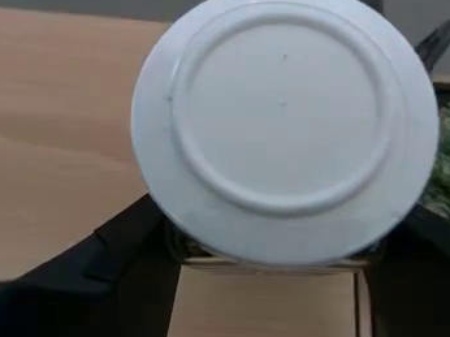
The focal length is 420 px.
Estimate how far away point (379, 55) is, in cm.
6.2
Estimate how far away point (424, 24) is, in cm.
138.2
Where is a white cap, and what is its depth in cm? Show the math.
Position in the image: (286, 120)
Edges: (132, 124), (437, 124)
Span in pixels = 437 - 132 = 305 px
Physical span ≈ 4.6 cm
Depth = focal length · physical span / span in pixels = 420 · 4.6 / 305 = 6.3 cm
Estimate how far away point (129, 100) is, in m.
0.184
